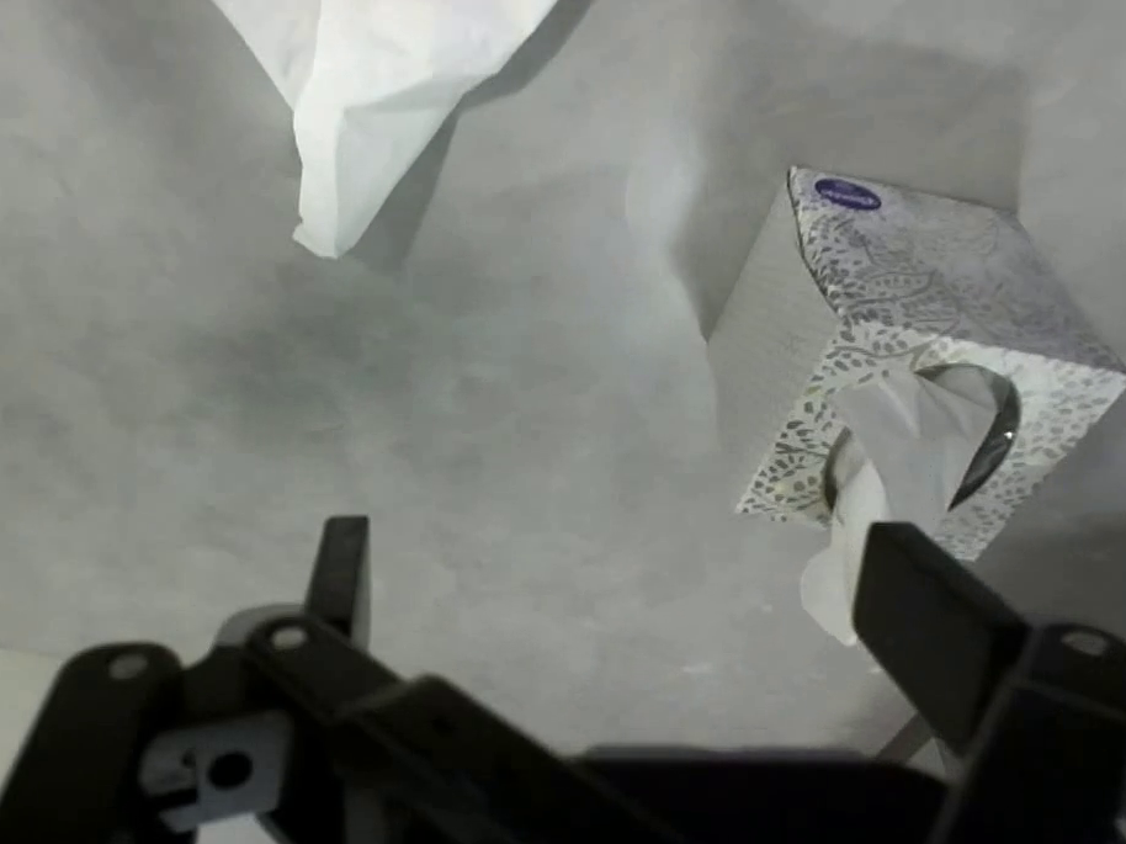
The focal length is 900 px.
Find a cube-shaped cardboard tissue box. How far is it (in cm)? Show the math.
Location: (898, 279)
Edge pixels: (715, 327), (1105, 409)
Span in the image = √((1105 - 715)² + (409 - 327)²) = 399 px
Actual span ≈ 17.7 cm
Depth = focal length × actual span / span in the image = 900 × 17.7 / 399 = 39.9 cm
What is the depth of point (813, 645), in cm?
68.1
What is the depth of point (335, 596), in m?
0.13
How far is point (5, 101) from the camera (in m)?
0.48
